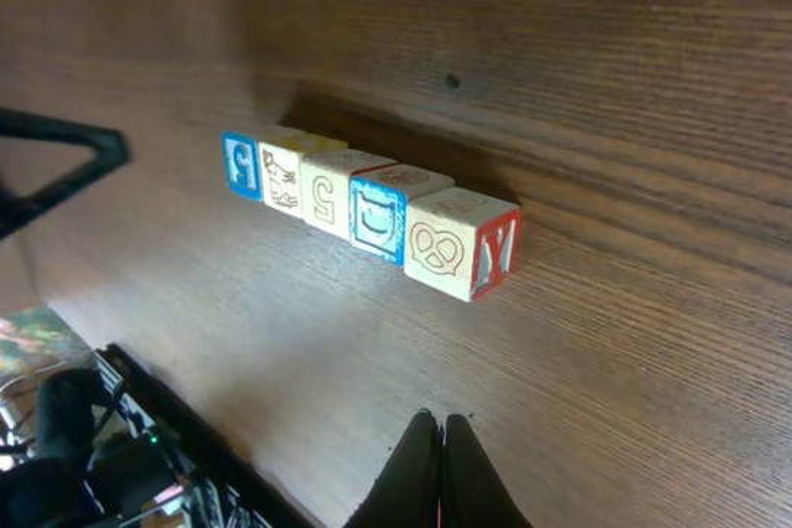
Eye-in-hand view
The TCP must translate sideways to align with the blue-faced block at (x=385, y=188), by 20 mm left.
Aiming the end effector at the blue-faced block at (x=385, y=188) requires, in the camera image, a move up.
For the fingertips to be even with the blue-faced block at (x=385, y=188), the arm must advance 99 mm.
